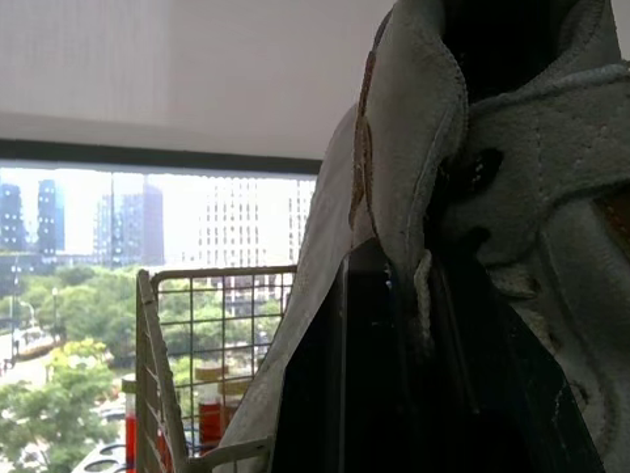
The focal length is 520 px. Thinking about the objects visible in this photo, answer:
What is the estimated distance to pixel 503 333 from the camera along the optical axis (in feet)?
0.23

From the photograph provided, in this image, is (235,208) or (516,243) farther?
(235,208)

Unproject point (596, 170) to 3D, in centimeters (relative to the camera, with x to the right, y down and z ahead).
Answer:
(5.0, -1.2, 8.7)

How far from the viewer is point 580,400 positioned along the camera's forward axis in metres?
0.09

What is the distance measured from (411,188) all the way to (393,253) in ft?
0.04

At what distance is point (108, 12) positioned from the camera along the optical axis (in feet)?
3.07

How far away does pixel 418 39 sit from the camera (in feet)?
0.28

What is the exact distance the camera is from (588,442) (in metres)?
0.06

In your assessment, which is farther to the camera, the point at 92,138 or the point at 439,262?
the point at 92,138

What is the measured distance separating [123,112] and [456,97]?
97.2cm

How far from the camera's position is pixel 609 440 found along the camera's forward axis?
8.5 centimetres

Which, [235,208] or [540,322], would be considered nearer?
[540,322]

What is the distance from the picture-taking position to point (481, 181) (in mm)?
92

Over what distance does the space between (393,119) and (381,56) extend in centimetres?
1.4

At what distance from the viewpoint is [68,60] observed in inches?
36.41

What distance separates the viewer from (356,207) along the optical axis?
0.10 m

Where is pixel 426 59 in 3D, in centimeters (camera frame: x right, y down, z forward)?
(1.9, -3.0, 8.4)

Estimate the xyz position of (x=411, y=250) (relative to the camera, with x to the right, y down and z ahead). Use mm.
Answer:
(16, 2, 85)

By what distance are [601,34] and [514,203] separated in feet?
0.12

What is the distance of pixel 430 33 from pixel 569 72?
0.087 ft
